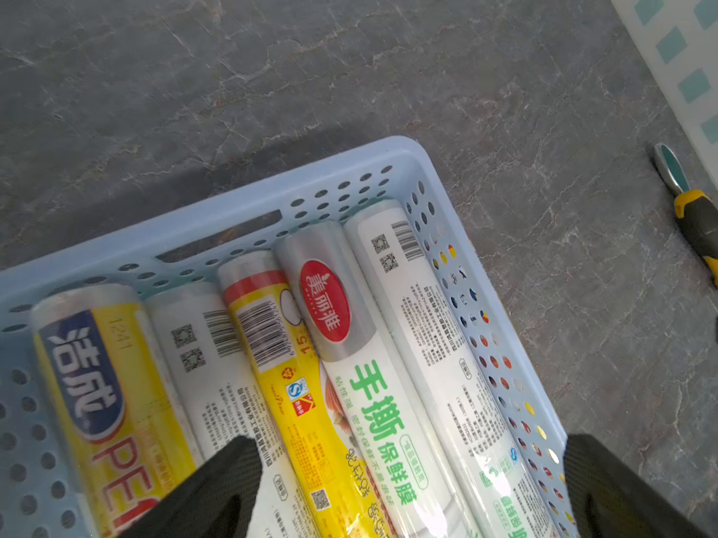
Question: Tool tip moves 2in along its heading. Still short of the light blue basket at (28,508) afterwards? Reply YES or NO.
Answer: NO

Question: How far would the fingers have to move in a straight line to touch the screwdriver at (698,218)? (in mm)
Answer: My estimate: 392mm.

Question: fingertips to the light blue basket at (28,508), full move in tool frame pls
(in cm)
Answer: Move the gripper 16.7cm left, 6.1cm down and 2.0cm forward.

